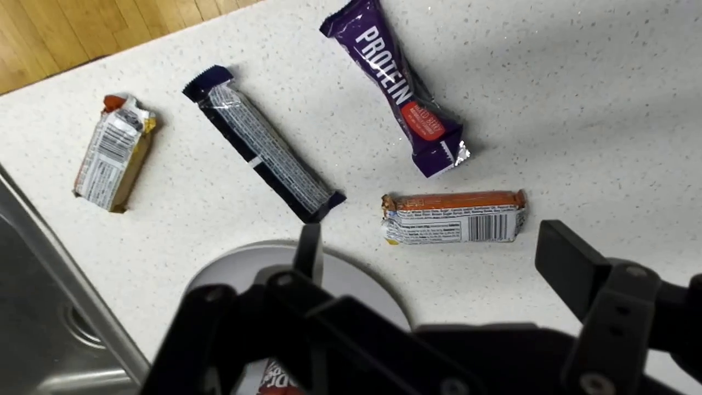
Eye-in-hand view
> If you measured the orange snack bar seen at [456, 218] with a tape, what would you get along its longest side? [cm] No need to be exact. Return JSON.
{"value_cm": 12}
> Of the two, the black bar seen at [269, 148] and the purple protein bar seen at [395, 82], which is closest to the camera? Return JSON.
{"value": "purple protein bar"}
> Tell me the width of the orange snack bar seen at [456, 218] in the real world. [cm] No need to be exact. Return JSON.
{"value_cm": 4}
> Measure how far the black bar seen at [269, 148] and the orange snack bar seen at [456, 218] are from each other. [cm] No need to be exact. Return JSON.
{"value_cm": 17}
